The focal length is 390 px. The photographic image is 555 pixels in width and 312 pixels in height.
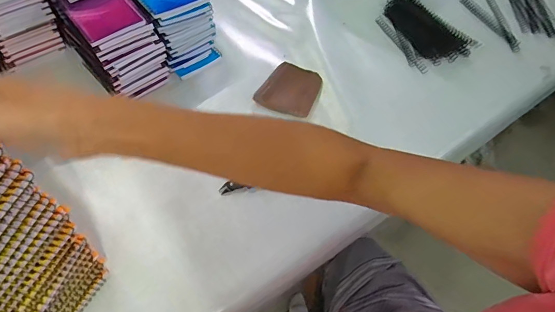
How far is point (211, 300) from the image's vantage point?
1.510 feet

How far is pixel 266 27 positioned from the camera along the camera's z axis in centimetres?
70.7

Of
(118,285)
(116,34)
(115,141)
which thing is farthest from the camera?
(116,34)

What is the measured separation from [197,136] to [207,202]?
253mm

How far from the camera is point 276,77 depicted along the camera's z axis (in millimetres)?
621

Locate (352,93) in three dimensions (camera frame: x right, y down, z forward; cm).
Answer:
(12.6, -10.6, 64.5)

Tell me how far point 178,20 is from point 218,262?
362 millimetres

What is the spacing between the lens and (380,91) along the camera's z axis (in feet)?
2.154

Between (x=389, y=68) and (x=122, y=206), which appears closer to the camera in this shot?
(x=122, y=206)

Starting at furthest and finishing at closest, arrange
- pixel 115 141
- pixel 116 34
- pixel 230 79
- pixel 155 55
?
pixel 230 79, pixel 155 55, pixel 116 34, pixel 115 141

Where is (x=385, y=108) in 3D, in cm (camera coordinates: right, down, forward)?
(18.4, -8.1, 65.5)

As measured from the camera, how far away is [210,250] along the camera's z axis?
0.493 metres

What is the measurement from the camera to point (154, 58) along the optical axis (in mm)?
602

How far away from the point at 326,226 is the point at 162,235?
209 mm

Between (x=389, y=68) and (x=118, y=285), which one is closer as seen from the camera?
(x=118, y=285)

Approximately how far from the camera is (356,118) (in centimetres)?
63.5

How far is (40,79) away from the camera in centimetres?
68.8

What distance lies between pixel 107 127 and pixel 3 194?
0.107 m

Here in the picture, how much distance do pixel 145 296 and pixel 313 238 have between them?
213mm

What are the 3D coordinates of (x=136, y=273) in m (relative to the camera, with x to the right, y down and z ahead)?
(-0.172, 0.142, 0.479)

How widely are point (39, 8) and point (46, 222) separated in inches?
16.52

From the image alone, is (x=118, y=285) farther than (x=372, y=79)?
No

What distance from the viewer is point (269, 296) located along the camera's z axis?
468 millimetres
